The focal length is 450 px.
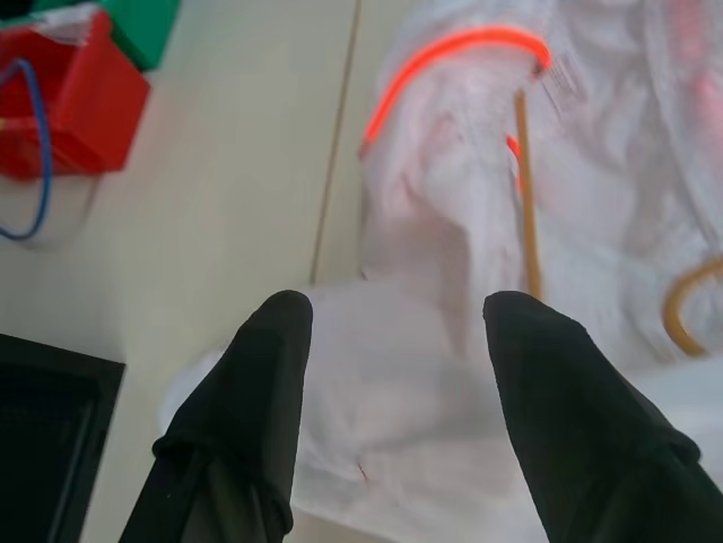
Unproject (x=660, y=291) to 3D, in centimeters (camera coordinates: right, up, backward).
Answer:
(14.7, -0.8, -21.7)

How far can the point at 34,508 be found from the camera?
0.28 metres

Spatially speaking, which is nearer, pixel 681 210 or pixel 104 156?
pixel 681 210

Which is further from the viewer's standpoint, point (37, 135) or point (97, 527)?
point (37, 135)

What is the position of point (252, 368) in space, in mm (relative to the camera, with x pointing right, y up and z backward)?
(-16, -14, -69)

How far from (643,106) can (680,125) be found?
0.02 meters

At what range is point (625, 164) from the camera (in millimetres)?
255

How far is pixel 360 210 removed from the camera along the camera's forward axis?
11.89 inches

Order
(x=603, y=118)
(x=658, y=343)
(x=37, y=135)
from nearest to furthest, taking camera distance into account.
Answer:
1. (x=658, y=343)
2. (x=603, y=118)
3. (x=37, y=135)

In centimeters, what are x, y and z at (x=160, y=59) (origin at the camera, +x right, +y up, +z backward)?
(-20.6, 22.2, -45.9)

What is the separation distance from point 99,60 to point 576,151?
0.39 meters

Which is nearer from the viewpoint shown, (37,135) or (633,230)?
(633,230)

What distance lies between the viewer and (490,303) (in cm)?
9.6

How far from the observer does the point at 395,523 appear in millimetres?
216

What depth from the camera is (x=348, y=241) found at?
0.30m

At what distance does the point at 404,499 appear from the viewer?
218mm

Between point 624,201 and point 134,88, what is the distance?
42.7 cm

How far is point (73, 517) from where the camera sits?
0.28m

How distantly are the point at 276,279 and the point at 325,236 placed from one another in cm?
4.5

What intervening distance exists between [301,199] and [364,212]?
0.05 meters

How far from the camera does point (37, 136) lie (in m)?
0.35

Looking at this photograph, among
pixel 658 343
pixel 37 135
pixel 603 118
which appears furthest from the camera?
pixel 37 135
